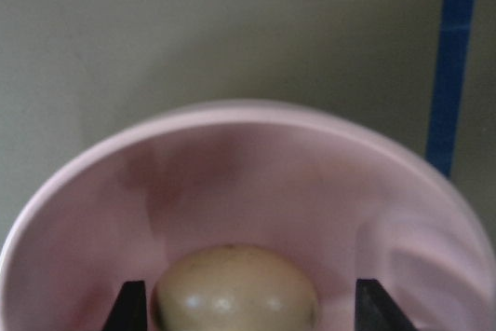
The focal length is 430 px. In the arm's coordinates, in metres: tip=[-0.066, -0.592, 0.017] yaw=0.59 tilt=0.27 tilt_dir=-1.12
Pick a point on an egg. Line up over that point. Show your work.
Egg: pixel (236, 302)
Spot straight below the gripper: (248, 298)
Error right in the image: about -0.004 m
Error up in the image: about 0.014 m
Image right, in the arm's axes = (cos(yaw), sin(yaw)) = (cos(0.59), sin(0.59)) = (0.831, 0.556)
Image up, in the arm's axes = (-sin(yaw), cos(yaw)) = (-0.556, 0.831)
Move = error right * image right + error up * image up = -0.004 * (0.831, 0.556) + 0.014 * (-0.556, 0.831) = (-0.011, 0.009) m
New position = tip + move = (-0.066, -0.592) + (-0.011, 0.009) = (-0.077, -0.583) m
Length of the move = sqrt((-0.011)^2 + 0.009^2) = 0.014 m
Lined up already (within 0.02 m)? 0.014 < 0.02, so yes
